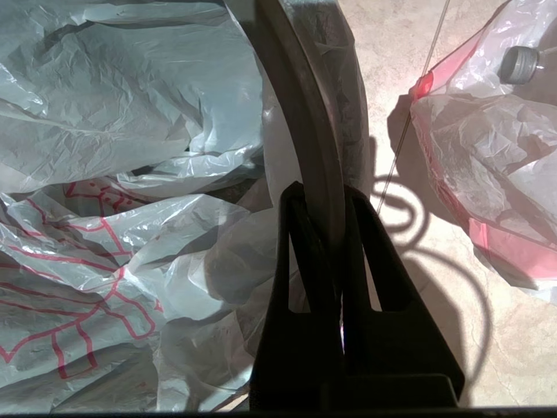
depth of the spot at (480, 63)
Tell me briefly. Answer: About 300 millimeters.
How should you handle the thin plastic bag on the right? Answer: Gently, so it doesn't tear.
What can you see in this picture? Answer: My black gripper is holding a curved grey-brown strip above crumpled plastic bags on a light tiled floor, with a pink-edged bag and a grey bottle cap on the right.
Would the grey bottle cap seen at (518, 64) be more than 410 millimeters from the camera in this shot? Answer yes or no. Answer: no
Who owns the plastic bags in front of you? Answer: I can't tell from the photo who owns them.
